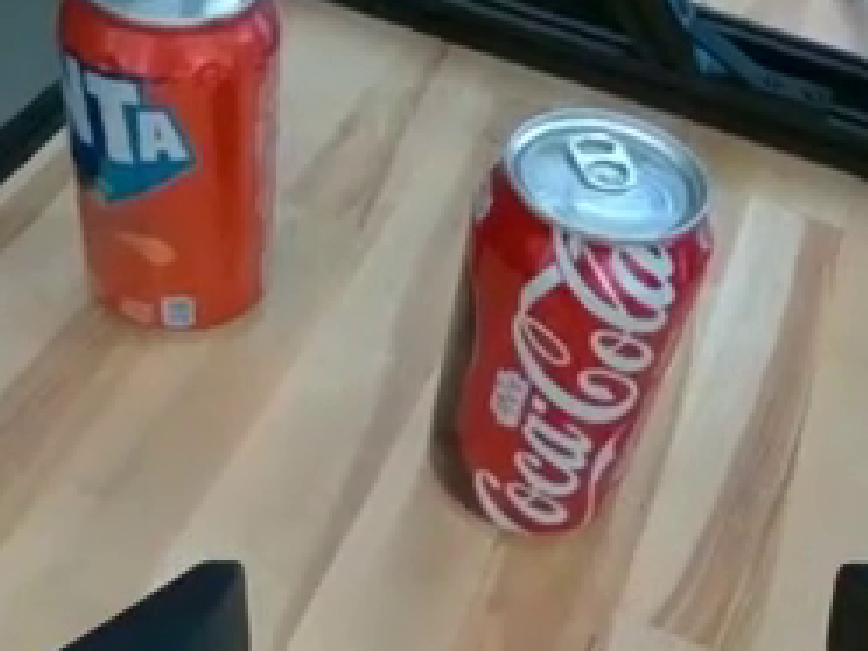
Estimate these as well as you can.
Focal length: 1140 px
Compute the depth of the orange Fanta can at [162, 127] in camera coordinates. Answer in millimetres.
Around 332mm
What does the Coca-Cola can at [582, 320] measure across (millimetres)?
Around 57mm
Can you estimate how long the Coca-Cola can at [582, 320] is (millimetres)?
Around 129mm
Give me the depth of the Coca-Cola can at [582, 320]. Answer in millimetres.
Around 291mm
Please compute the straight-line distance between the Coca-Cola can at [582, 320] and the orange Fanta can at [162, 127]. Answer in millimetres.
Around 139mm
